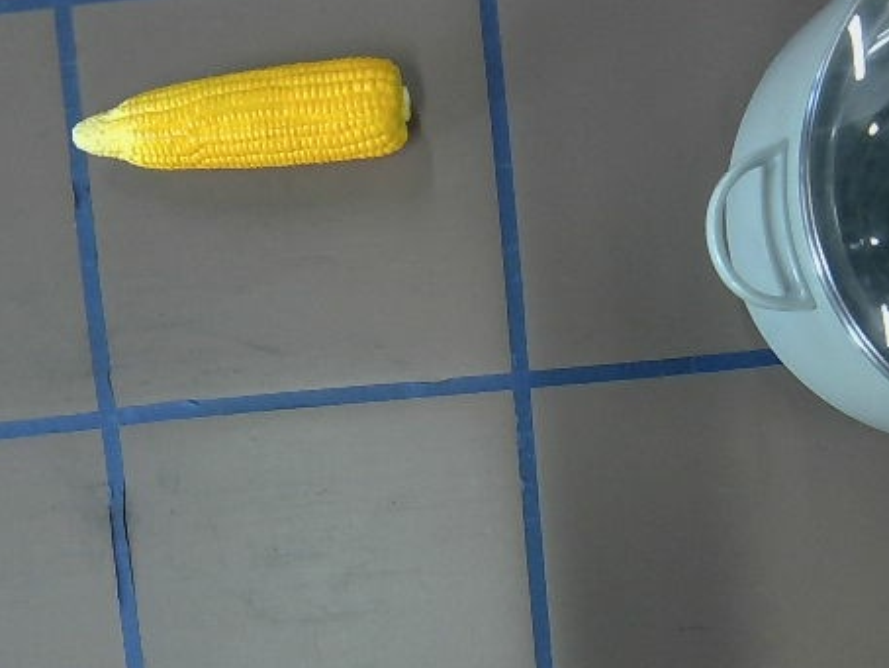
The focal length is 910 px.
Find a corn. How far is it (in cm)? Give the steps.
Position in the image: (343, 108)
Endpoints: (73, 139), (410, 102)
Size in the image = sqrt((410 - 73)**2 + (139 - 102)**2) = 339 px
Real size ~ 18.3 cm
Depth = focal length * real size / size in the image = 910 * 18.3 / 339 = 49.1 cm
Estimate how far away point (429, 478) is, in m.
0.521
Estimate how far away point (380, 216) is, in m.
0.513
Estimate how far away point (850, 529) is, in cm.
51.6
